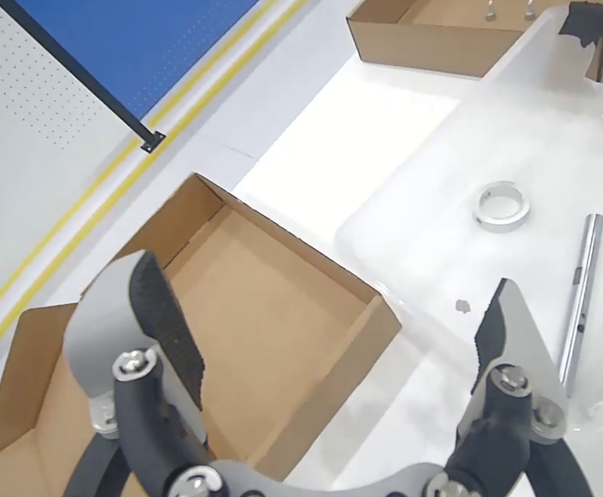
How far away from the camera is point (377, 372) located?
0.301m

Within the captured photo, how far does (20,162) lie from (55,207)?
25.4cm

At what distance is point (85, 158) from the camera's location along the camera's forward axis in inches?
67.55

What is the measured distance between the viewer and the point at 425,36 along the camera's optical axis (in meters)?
0.428

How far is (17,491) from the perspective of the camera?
0.390m

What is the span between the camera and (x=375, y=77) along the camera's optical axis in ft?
1.623

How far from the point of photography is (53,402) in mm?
442

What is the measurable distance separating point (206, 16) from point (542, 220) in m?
2.070

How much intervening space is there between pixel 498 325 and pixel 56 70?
1.972m

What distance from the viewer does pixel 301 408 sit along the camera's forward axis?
26.0cm

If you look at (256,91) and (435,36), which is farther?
(256,91)

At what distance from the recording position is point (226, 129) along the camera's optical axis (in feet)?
5.481

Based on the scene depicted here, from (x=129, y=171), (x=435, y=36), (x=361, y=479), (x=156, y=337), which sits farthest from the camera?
(x=129, y=171)

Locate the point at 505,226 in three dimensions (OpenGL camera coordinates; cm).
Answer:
(18.1, 2.0, -30.5)

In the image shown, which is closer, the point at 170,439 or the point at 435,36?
the point at 170,439

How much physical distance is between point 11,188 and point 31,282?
1.503 ft

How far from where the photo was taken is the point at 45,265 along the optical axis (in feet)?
5.672

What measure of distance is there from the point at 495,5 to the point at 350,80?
0.691 ft

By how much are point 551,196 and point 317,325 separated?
24.7 centimetres

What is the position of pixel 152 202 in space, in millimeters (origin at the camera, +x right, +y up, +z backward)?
(-705, 217, -1674)

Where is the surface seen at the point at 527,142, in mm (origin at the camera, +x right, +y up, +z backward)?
(226, 107, -343)

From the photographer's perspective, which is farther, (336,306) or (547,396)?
(336,306)

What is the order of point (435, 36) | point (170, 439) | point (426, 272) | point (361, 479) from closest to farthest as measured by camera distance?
point (170, 439) → point (361, 479) → point (426, 272) → point (435, 36)
